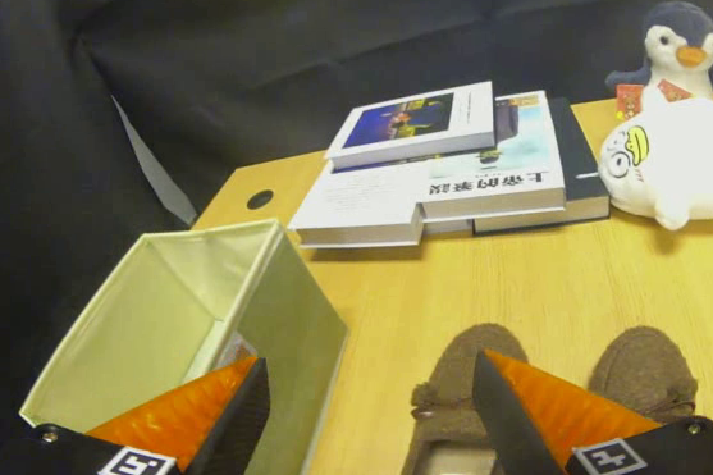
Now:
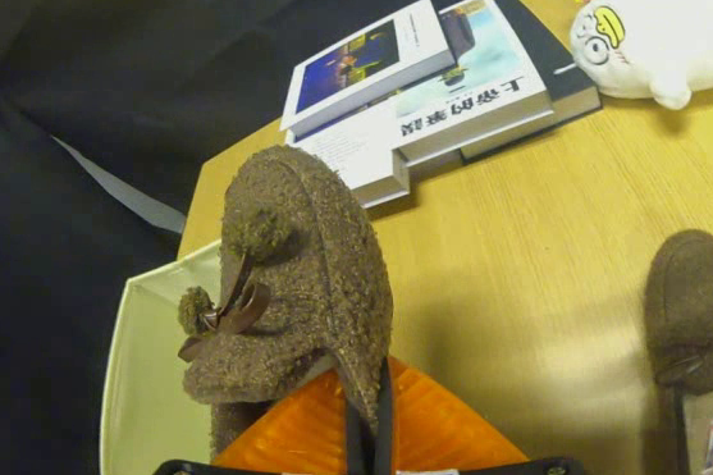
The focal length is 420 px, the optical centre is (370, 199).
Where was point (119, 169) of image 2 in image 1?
[155, 144]
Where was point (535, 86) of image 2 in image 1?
[556, 182]
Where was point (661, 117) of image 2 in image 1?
[657, 235]
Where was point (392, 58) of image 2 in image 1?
[442, 126]
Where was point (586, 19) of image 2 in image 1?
[620, 135]
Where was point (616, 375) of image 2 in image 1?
hidden
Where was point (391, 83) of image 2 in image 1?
[433, 147]
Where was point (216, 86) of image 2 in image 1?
[277, 103]
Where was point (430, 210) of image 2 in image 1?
[431, 265]
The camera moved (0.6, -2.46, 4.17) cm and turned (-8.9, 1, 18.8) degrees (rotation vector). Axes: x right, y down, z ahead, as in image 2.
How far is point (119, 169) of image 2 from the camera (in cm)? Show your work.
Same point in image 1: (155, 144)
Lens distortion: too large to triangulate
Depth ≈ 91.7 cm
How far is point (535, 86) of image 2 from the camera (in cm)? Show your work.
Same point in image 1: (556, 182)
Lens distortion: too large to triangulate
Depth ≈ 34.9 cm
